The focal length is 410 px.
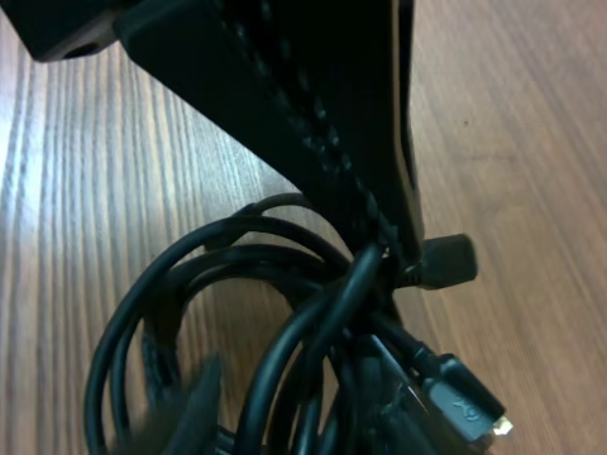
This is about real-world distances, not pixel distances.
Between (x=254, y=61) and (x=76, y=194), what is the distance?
21.3 centimetres

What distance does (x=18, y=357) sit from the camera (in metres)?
0.210

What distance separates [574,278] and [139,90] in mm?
311

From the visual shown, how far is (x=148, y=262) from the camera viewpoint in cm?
23.4

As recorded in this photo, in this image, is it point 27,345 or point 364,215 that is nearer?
point 364,215

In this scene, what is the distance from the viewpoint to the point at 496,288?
25.8cm

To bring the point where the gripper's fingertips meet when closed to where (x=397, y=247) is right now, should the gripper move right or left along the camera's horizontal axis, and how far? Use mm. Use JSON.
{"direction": "right", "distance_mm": 25}

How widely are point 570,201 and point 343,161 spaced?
0.880 feet

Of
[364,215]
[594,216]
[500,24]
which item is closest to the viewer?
[364,215]

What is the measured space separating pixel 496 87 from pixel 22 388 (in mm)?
361

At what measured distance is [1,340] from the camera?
0.211m

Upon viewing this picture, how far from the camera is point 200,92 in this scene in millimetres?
76

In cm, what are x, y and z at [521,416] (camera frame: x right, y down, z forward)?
(12.4, 10.8, 23.4)

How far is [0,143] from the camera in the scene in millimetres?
246

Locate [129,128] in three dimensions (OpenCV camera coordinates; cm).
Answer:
(-11.2, -6.4, 26.0)

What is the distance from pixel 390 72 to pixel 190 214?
197 mm

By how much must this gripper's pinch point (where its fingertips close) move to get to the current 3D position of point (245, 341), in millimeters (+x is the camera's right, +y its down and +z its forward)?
(-30, 29, 133)

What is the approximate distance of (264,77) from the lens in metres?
0.073

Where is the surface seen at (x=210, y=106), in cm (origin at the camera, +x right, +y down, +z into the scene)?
(-1.8, -2.3, 7.8)

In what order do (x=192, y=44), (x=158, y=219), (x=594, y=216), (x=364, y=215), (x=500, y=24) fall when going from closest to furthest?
(x=192, y=44)
(x=364, y=215)
(x=158, y=219)
(x=594, y=216)
(x=500, y=24)

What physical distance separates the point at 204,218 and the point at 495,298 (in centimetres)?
18.6

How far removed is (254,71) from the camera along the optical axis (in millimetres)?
71

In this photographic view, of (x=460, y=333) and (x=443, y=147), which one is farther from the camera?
(x=443, y=147)

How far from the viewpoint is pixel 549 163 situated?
0.293 meters

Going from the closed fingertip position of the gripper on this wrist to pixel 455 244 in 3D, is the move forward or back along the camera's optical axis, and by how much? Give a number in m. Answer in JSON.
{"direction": "forward", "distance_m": 0.019}

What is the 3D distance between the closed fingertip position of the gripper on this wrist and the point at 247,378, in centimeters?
13.8

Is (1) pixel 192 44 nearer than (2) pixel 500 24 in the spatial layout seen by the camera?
Yes
